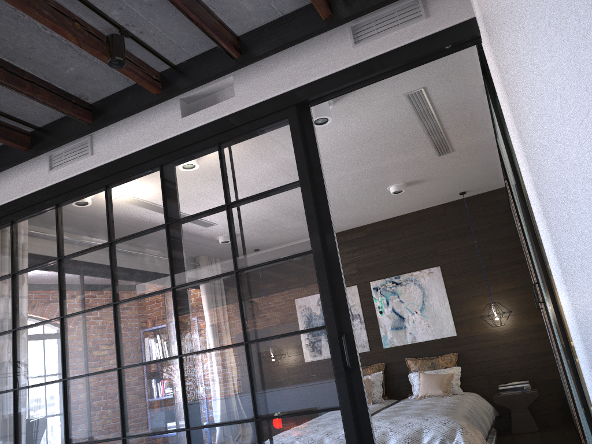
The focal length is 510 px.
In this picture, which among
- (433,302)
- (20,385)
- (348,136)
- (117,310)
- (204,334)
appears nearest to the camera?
(204,334)

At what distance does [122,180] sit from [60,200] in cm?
52

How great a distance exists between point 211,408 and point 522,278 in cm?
458

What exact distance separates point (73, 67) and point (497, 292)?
17.0 ft

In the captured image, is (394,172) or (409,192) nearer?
(394,172)

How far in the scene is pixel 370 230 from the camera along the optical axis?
22.6 feet

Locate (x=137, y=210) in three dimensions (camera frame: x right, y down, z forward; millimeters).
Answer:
(-958, -88, 3094)

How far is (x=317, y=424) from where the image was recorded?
2394mm

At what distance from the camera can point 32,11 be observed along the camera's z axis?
213 centimetres

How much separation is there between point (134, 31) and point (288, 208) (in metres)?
1.16

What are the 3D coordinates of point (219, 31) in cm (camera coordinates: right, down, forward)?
(-37, -94, 249)

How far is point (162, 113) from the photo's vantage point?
3.11m

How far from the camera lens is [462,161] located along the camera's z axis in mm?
5118

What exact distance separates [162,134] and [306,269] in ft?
4.14

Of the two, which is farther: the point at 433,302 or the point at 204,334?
the point at 433,302

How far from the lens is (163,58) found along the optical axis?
2740 mm

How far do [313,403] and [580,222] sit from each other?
1.74 metres

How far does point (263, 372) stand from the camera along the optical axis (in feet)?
8.39

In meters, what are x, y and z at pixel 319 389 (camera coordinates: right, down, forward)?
(0.11, 0.77, 2.42)

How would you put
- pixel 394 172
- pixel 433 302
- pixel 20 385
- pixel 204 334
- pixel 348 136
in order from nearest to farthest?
pixel 204 334 → pixel 20 385 → pixel 348 136 → pixel 394 172 → pixel 433 302

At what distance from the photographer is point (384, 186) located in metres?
5.48

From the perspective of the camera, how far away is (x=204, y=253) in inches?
112

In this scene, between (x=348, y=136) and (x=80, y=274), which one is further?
(x=348, y=136)
